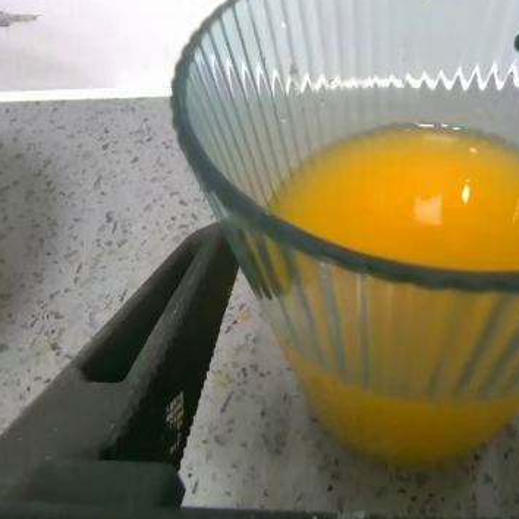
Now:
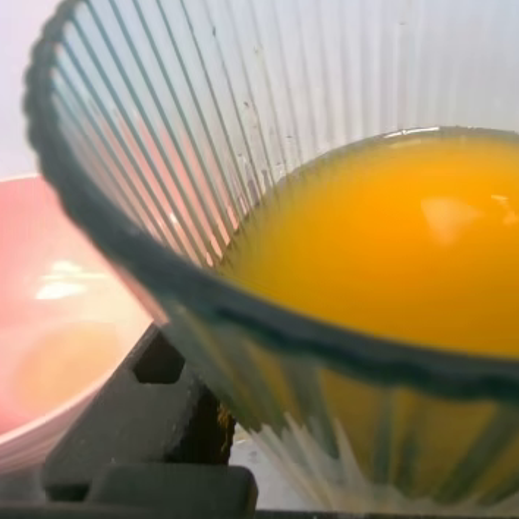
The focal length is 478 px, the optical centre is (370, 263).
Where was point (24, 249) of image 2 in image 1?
out of view
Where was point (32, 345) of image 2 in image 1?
out of view
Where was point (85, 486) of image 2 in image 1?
on the gripper
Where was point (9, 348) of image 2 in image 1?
out of view
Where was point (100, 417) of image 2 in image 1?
on the gripper
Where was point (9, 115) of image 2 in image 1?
out of view
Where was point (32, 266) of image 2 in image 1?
out of view
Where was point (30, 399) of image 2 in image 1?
out of view
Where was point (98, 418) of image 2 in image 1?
on the gripper
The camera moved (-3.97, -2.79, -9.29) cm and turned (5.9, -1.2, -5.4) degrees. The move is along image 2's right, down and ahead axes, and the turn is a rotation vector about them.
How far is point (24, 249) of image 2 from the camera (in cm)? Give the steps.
Same point in image 1: out of view, so can't triangulate
Depth by eye ~ 24.9 cm
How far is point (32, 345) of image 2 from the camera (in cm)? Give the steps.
Same point in image 1: out of view, so can't triangulate
Depth by eye ~ 24.7 cm
